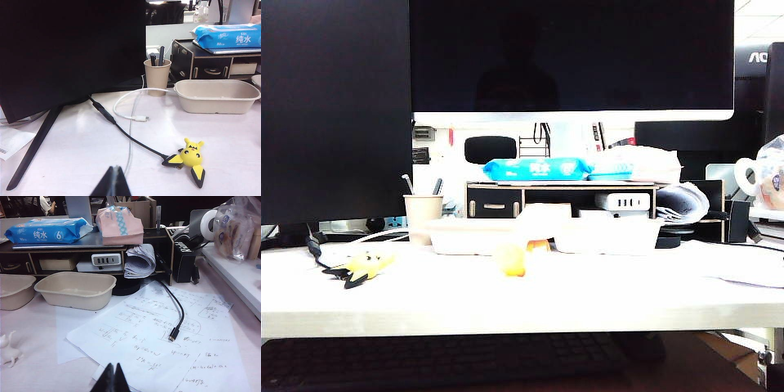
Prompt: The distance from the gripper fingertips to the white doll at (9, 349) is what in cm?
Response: 28.6 cm.

